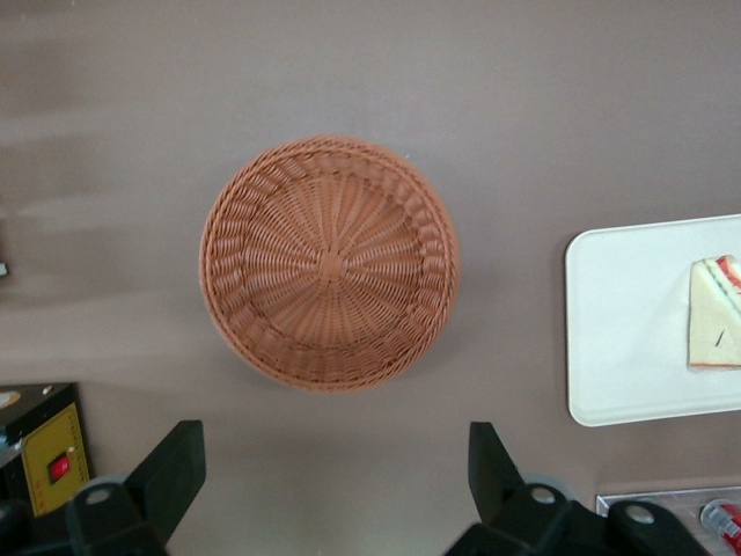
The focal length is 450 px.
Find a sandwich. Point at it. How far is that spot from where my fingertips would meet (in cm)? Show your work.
Where the fingertips would meet: at (340, 428), depth ≈ 16.3 cm
Sandwich: at (714, 314), depth ≈ 55.9 cm
Ahead = object depth − fingertip depth = 55.9 − 16.3 = 39.6 cm
Right of the fingertips ≈ 44.0 cm
Down from the fingertips ≈ -1.4 cm
Distance = √(ahead² + right² + down²) = √(39.6² + 44.0² + (-1.4)²) = 59.2 cm
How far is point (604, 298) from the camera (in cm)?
57.8
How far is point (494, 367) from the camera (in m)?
0.595
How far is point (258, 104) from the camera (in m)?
0.525
